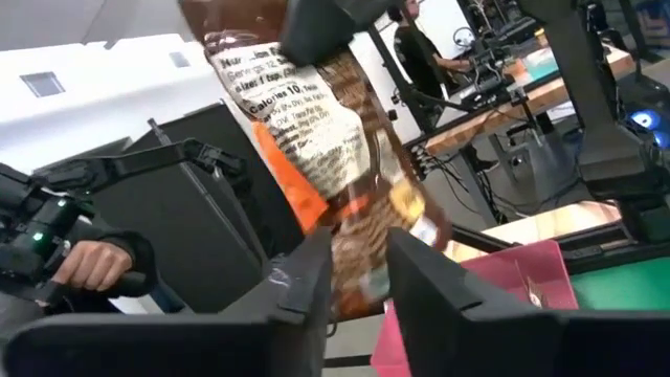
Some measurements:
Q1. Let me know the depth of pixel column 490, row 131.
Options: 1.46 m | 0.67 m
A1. 1.46 m

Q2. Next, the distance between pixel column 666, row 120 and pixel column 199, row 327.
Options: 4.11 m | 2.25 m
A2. 2.25 m

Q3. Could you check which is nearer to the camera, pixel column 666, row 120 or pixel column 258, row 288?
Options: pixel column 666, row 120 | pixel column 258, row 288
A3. pixel column 258, row 288

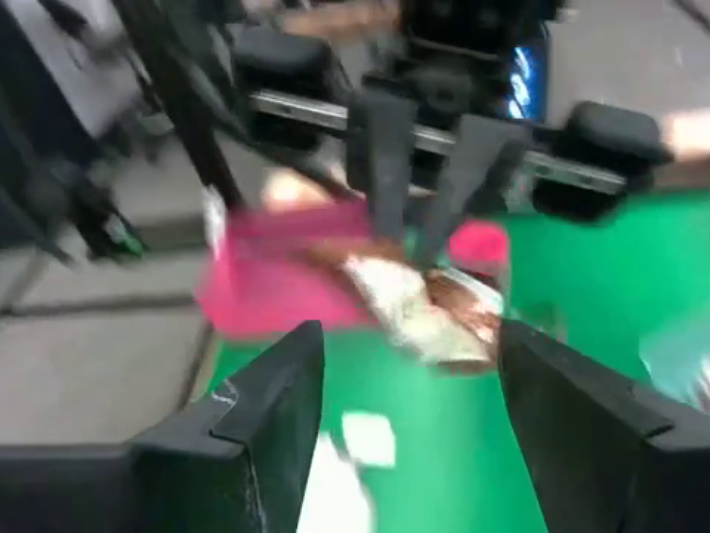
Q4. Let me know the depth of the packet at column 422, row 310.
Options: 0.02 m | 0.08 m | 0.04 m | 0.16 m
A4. 0.16 m

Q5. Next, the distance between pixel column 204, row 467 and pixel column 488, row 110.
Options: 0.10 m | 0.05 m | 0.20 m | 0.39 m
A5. 0.20 m

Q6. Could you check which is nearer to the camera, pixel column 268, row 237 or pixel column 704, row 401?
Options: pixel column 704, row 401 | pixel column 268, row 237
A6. pixel column 704, row 401

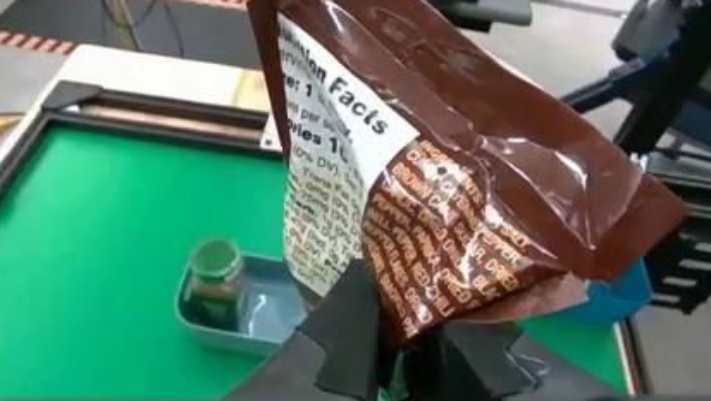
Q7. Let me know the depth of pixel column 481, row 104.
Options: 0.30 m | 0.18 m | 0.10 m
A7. 0.10 m

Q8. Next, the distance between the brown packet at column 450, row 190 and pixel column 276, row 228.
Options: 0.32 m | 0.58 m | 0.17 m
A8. 0.58 m

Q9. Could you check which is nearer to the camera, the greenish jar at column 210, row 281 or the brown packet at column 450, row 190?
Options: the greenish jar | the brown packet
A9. the brown packet

